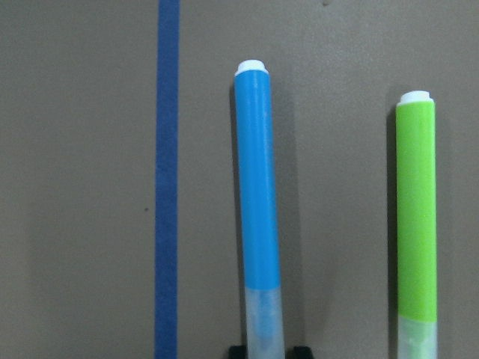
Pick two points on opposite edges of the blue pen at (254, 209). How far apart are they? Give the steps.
Real size: about 1.5 cm
Endpoints: (240, 210), (275, 208)
Apparent size = sqrt((275 - 240)^2 + (210 - 208)^2) = 35 px
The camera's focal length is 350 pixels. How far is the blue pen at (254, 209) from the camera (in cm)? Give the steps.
Depth = focal length * real size / apparent size = 350 * 1.5 / 35 = 15.0 cm
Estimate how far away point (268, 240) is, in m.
0.14
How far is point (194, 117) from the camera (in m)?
0.16
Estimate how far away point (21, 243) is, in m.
0.15
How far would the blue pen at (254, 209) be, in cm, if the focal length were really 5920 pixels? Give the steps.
Depth = focal length * real size / apparent size = 5920 * 1.5 / 35 = 253.7 cm
